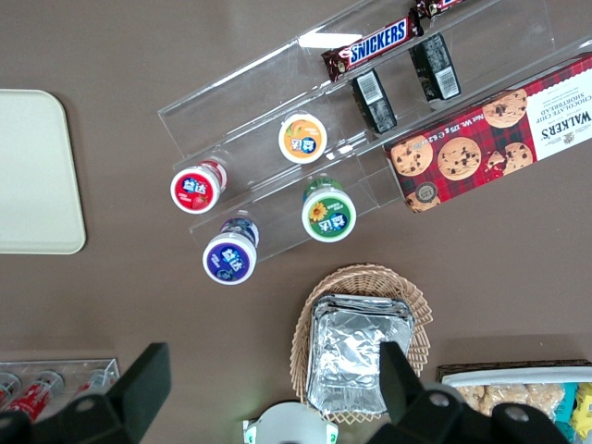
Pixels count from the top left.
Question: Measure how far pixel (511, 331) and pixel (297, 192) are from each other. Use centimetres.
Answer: Around 46.5 cm.

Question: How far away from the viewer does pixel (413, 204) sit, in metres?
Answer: Around 0.446 m.

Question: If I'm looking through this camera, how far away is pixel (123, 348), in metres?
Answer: Around 0.673 m.

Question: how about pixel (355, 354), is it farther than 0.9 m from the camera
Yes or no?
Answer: No.

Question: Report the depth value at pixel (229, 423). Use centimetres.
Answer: Around 71.1 cm.

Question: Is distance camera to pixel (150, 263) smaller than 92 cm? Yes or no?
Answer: Yes.

